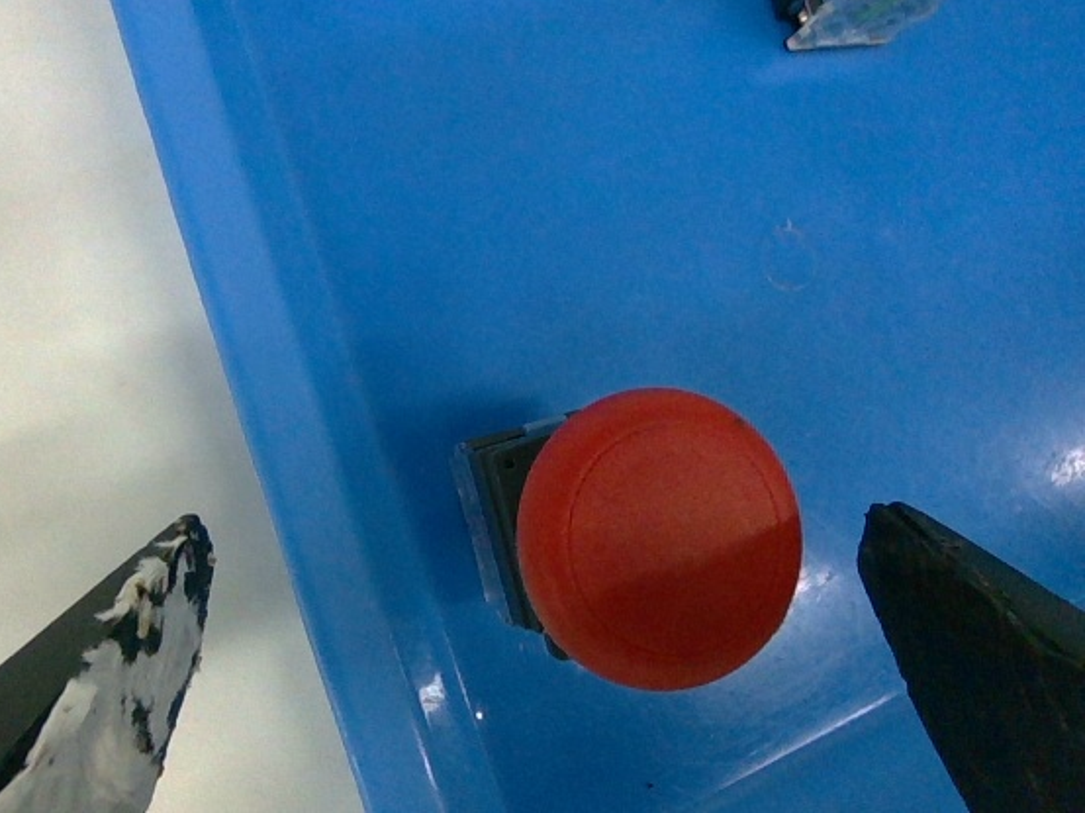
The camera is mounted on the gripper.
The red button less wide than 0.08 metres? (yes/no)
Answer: yes
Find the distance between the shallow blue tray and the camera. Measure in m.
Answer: 0.141 metres
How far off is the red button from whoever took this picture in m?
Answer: 0.099 metres
